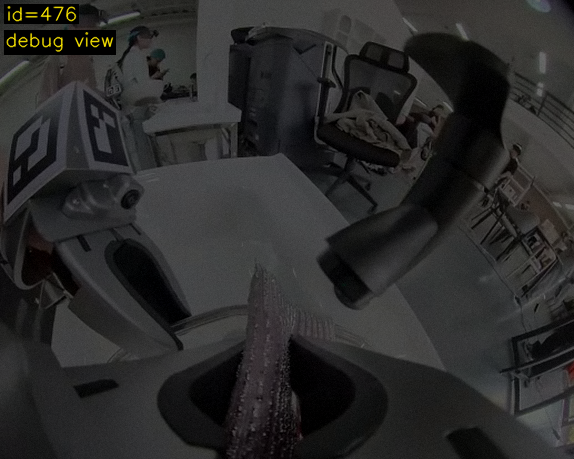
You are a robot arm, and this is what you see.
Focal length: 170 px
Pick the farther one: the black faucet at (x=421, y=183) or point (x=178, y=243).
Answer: point (x=178, y=243)
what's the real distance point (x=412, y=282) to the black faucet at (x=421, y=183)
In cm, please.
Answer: 108.0 centimeters
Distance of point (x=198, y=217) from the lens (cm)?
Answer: 23.2 centimeters
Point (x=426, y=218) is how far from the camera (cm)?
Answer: 8.0 centimeters
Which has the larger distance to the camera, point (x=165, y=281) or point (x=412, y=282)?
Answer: point (x=412, y=282)
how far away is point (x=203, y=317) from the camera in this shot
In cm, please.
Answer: 12.0 centimeters
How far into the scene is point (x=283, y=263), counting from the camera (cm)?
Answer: 19.7 centimeters
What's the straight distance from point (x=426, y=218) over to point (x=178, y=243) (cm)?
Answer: 25.3 centimeters
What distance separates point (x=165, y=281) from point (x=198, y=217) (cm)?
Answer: 13.3 centimeters
